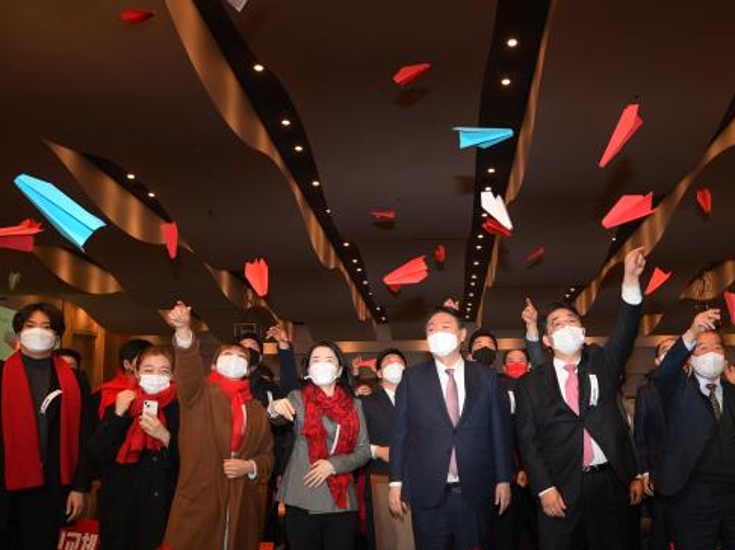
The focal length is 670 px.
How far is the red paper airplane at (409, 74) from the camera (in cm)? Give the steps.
Opposite edges: (395, 83), (429, 62)
Actual size ≈ 31.2 cm
Size in pixels = √((429 - 395)² + (83 - 62)²) = 40 px
Depth = focal length × actual size / size in pixels = 670 × 31.2 / 40 = 522.6 cm
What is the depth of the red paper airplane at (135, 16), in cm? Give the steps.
Opposite edges: (119, 15), (154, 15)
Actual size ≈ 22.4 cm
Size in pixels = 154 - 119 = 35 px
Depth = focal length × actual size / size in pixels = 670 × 22.4 / 35 = 428.8 cm
